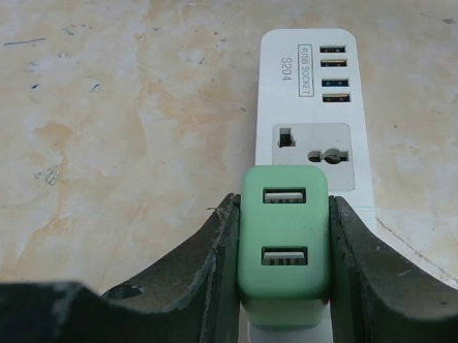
Would shoving the power strip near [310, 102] leftward bring it closer to the middle of the picture?
yes
Compared with the power strip, does the green plug have more room between it and the photo's bottom edge?
no
If you guide a person sharing the camera's view toward the power strip by clock directions, with 12 straight ahead, is it closer to 9 o'clock or 3 o'clock?
3 o'clock
